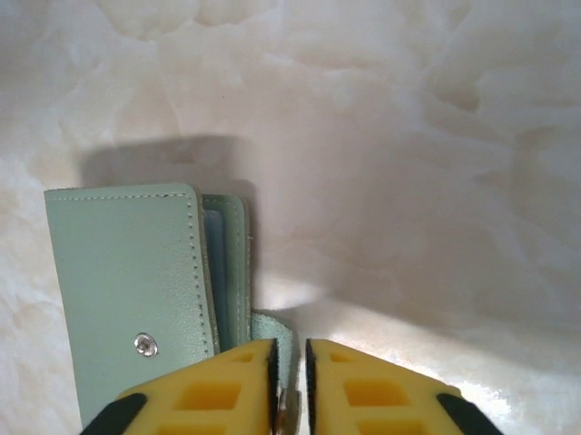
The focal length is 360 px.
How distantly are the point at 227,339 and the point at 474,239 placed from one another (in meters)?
0.08

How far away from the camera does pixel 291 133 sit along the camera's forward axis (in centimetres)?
10.7

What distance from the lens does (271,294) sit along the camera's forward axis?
11.9cm

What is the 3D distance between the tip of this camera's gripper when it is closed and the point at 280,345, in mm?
28

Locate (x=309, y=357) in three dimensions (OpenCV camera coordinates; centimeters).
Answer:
(0.4, 3.0, 7.9)

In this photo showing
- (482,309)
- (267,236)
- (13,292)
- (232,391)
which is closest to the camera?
(232,391)

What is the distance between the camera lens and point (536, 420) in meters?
0.10

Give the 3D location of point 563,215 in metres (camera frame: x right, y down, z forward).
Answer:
(0.066, -0.002, 0.086)

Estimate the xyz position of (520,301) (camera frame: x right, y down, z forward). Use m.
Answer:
(0.060, 0.021, 0.092)

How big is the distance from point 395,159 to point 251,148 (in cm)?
4.4

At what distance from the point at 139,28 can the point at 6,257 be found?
129 mm

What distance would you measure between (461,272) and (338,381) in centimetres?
5.0

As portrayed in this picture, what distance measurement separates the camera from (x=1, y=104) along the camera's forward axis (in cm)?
15.2

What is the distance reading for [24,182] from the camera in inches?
6.12

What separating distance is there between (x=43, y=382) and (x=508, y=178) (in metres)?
0.22

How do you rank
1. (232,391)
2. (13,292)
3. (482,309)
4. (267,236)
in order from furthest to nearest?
(13,292)
(267,236)
(482,309)
(232,391)

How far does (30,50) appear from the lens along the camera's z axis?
0.459 feet

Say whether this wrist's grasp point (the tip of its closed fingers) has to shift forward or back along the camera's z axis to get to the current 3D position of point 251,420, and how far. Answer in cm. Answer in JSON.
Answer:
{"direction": "back", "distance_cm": 3.8}

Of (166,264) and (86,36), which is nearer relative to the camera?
(166,264)

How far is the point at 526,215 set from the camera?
0.09 m

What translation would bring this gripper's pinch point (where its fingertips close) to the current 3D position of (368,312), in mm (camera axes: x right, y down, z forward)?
(23, -8, 15)

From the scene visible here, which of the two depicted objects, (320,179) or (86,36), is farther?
(86,36)

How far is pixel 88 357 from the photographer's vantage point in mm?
133

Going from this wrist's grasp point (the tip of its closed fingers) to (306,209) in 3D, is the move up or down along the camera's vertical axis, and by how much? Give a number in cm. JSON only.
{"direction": "up", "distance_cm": 3.9}

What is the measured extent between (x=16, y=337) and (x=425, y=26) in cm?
22.2

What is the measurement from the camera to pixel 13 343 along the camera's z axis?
0.18 meters

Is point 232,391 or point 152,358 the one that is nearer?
point 232,391
